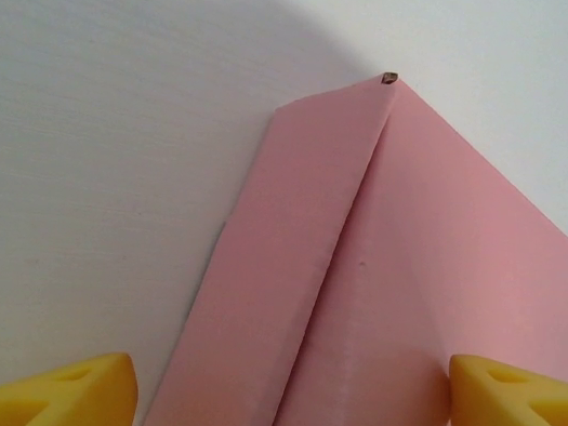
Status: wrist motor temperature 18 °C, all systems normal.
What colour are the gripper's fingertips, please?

Yellow

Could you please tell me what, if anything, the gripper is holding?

The gripper doesn't appear to be holding anything, as its fingers are apart with the box-like object beyond them.

Report the paper box @ x=378, y=317's offset above or below the gripper's aim line in the end effector's frame.

The paper box @ x=378, y=317 is 14 millimeters up.

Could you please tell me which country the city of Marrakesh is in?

Morocco

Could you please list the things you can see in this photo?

I can see a pink box-like object, a pale surface and two yellow gripper fingertips.

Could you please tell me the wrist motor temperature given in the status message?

The wrist motor temperature is 18 °C.

